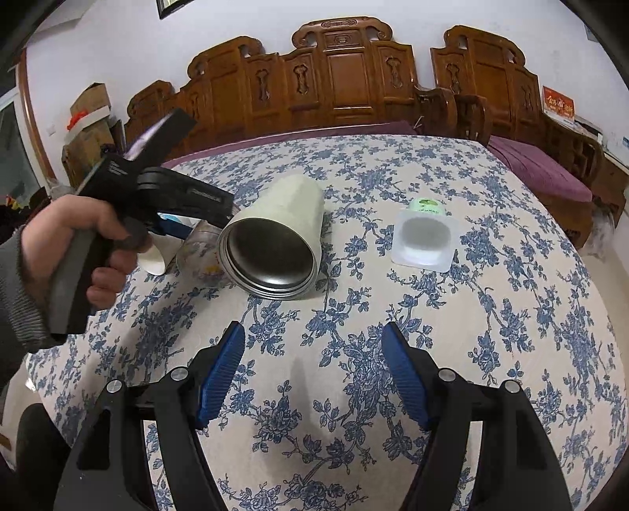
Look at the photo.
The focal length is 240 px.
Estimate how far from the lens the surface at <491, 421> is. 0.05m
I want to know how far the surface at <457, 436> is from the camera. 0.04m
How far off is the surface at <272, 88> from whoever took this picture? 1.06m
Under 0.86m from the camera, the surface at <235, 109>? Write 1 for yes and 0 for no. 0
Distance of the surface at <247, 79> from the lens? 1.04m
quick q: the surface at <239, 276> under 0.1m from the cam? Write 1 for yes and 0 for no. 0
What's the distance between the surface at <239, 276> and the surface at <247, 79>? 1.37m
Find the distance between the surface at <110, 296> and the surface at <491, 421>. 0.23m
